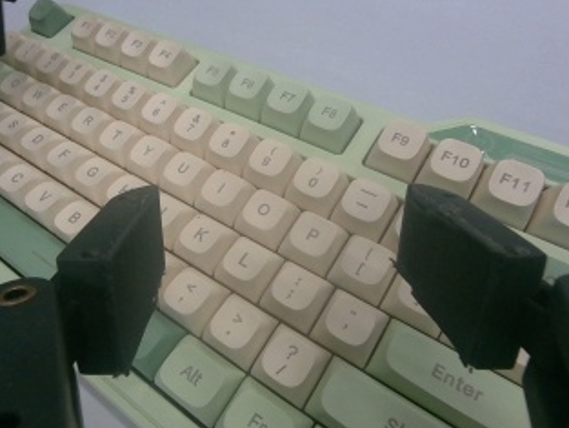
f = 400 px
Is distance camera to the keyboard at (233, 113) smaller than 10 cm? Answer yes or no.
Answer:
no
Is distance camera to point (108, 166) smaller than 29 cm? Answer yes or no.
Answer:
yes
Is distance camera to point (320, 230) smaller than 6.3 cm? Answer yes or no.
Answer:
no
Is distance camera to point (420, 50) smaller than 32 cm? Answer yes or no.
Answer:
yes
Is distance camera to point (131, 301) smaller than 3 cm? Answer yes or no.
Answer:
no
